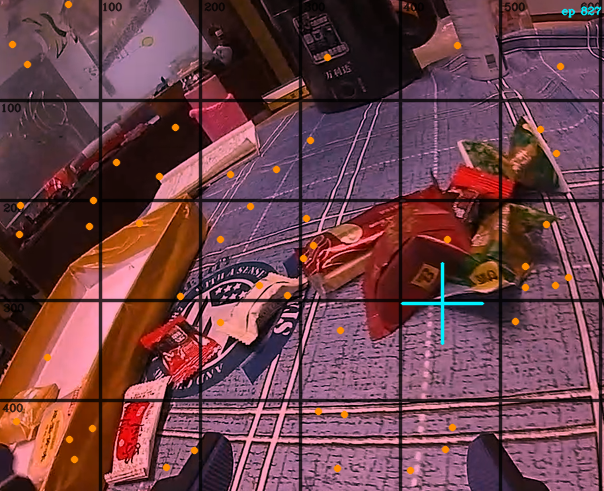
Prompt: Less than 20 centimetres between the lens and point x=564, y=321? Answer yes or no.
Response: Yes

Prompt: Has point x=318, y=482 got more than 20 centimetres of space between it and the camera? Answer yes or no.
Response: No

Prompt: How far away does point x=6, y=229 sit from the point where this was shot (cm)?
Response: 119.2 centimetres

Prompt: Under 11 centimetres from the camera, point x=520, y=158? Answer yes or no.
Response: No

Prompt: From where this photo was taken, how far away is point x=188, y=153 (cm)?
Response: 151.8 centimetres

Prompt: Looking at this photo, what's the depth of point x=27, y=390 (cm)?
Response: 31.3 centimetres

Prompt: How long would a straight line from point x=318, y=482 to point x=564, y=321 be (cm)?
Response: 12.6 centimetres

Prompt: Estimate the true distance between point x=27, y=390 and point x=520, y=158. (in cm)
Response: 44.1 centimetres

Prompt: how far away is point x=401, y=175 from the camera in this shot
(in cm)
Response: 30.7 centimetres

